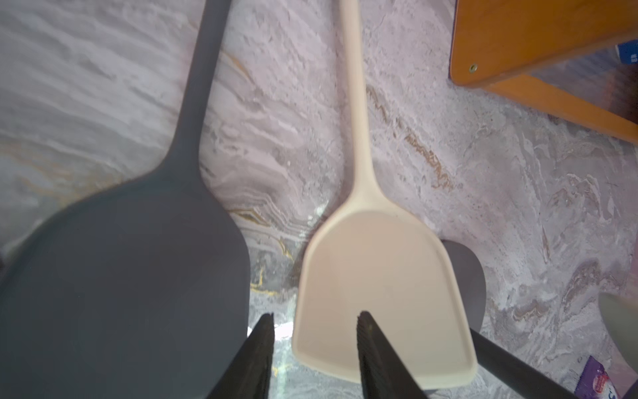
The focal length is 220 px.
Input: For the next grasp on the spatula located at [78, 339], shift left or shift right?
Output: left
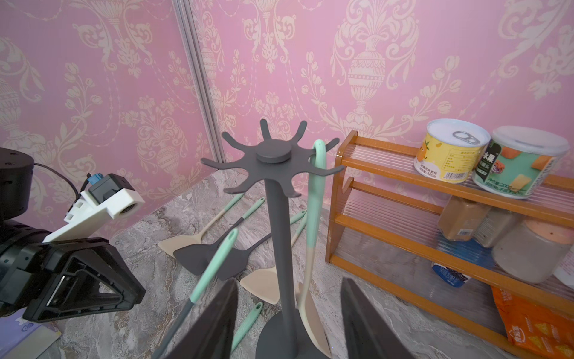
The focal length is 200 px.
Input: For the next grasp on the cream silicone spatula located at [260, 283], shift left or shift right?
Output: left
